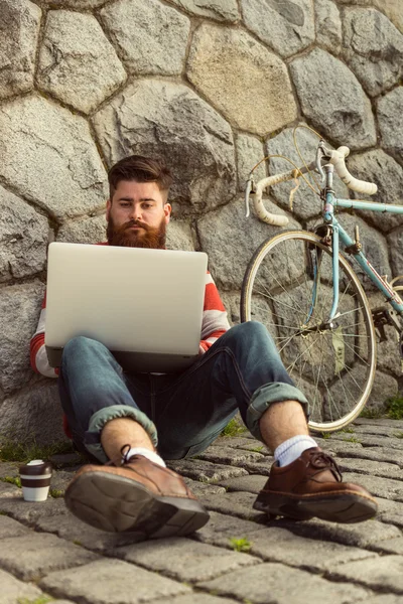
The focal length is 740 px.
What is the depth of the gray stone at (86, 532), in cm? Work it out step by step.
Endpoints: (37, 524), (140, 541)
Real size ≈ 22.3 cm
Apparent size = sqrt((140 - 37)^2 + (541 - 524)^2) = 104 px
Distance = focal length * real size / apparent size = 740 * 22.3 / 104 = 158.7 cm
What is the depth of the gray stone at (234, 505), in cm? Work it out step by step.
Endpoints: (202, 501), (267, 517)
Real size ≈ 16.6 cm
Apparent size = sqrt((267 - 202)^2 + (517 - 501)^2) = 67 px
Distance = focal length * real size / apparent size = 740 * 16.6 / 67 = 183.3 cm
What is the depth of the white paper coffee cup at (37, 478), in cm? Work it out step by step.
Endpoints: (35, 459), (35, 502)
Real size ≈ 10.7 cm
Apparent size = 502 - 459 = 43 px
Distance = focal length * real size / apparent size = 740 * 10.7 / 43 = 184.1 cm
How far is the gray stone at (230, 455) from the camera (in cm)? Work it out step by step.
Endpoints: (203, 452), (263, 459)
Real size ≈ 19.9 cm
Apparent size = sqrt((263 - 203)^2 + (459 - 452)^2) = 60 px
Distance = focal length * real size / apparent size = 740 * 19.9 / 60 = 245.4 cm
